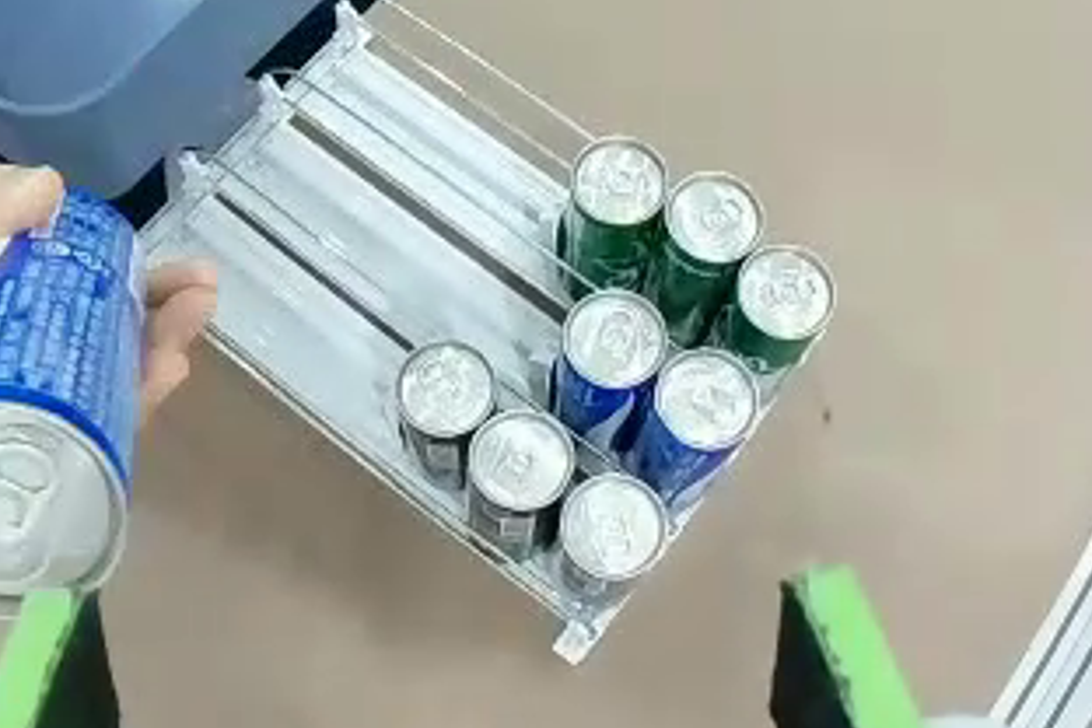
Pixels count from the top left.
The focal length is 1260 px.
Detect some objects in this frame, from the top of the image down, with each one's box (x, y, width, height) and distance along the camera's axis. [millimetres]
- green soda can: [560, 136, 105, 162]; 650 mm
- green soda can: [640, 172, 123, 174]; 636 mm
- green soda can: [714, 245, 122, 129]; 615 mm
- silver soda can: [396, 340, 101, 150]; 620 mm
- silver soda can: [469, 410, 105, 150]; 604 mm
- silver soda can: [556, 472, 112, 134]; 588 mm

